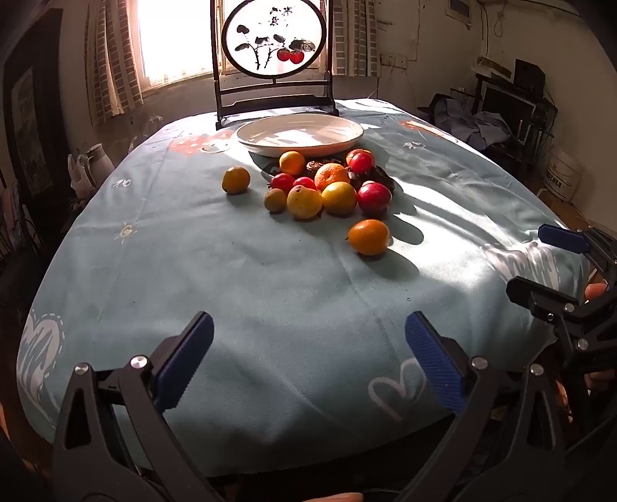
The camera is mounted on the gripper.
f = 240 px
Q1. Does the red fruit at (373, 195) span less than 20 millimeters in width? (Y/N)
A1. N

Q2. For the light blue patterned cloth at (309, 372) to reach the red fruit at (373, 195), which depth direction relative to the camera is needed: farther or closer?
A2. farther

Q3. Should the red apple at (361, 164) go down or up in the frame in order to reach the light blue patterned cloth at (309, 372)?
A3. down

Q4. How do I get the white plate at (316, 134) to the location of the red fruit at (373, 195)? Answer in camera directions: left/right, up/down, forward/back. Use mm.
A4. right: 56 / down: 182 / back: 221

